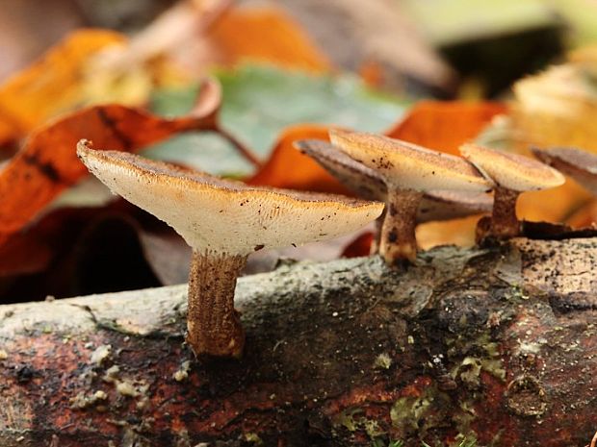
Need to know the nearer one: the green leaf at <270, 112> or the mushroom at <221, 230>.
The closer one is the mushroom.
